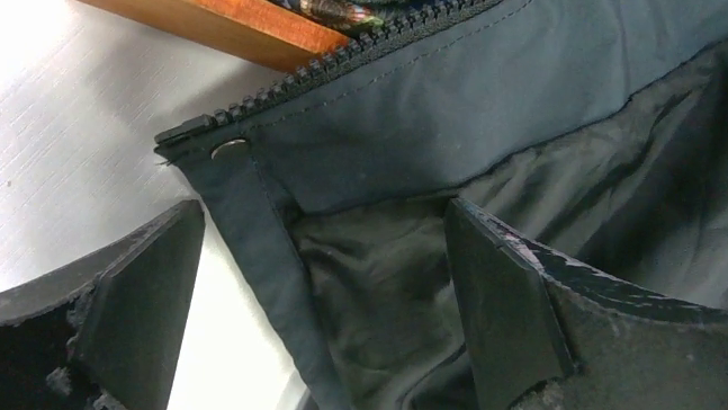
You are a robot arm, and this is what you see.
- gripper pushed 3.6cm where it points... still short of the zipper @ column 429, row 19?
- nope
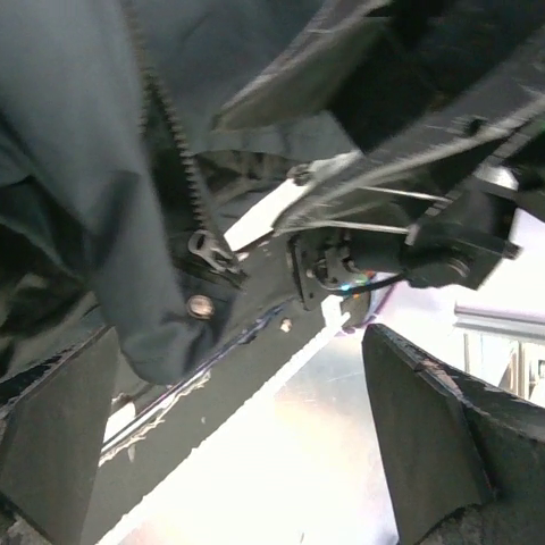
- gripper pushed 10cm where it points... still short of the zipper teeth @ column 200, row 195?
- nope
